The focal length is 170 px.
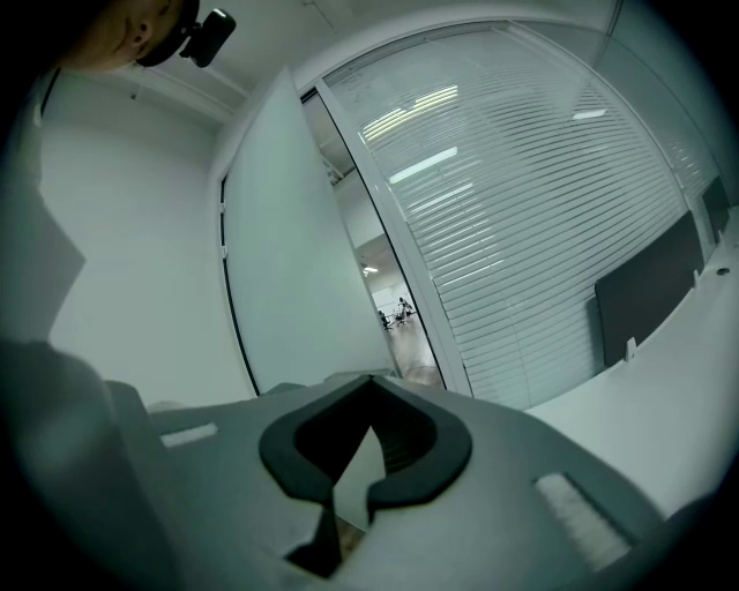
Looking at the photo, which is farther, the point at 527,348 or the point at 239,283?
the point at 239,283

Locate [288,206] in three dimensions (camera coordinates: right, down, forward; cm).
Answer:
(-31.7, -32.2, 58.6)

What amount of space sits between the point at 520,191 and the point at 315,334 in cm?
70.9

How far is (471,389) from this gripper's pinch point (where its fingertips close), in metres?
0.424

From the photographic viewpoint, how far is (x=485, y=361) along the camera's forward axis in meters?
0.371

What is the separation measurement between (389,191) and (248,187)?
770mm

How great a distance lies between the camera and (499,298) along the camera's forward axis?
1.175 ft

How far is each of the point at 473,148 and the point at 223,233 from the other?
3.930 ft

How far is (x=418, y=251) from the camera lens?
414mm

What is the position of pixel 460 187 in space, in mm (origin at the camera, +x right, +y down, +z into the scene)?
(224, -263, 377)

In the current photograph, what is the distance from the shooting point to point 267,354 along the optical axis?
642mm

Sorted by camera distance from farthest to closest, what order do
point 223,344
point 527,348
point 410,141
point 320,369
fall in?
point 223,344 → point 320,369 → point 410,141 → point 527,348

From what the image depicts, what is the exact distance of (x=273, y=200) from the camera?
2.051ft

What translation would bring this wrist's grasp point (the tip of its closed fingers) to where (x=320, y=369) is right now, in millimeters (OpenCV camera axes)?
(-163, 209, 430)

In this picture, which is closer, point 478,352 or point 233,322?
point 478,352

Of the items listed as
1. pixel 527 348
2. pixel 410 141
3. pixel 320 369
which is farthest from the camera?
pixel 320 369

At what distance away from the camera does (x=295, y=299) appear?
1.869 feet

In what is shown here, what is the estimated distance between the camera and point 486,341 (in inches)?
14.57

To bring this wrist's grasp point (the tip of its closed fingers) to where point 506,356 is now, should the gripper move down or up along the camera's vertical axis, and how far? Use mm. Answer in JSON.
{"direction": "down", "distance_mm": 107}

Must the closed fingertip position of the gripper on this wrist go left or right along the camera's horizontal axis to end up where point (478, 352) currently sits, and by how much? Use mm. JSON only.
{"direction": "right", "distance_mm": 269}

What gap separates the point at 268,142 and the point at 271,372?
3.688ft

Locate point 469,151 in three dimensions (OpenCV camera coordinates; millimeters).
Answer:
(262, -374, 358)

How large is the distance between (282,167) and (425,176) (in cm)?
60.8

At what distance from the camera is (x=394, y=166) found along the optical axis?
1.428ft

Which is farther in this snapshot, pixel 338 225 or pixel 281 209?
pixel 281 209

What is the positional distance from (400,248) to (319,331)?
0.352m

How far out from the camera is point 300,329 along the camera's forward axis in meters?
0.562
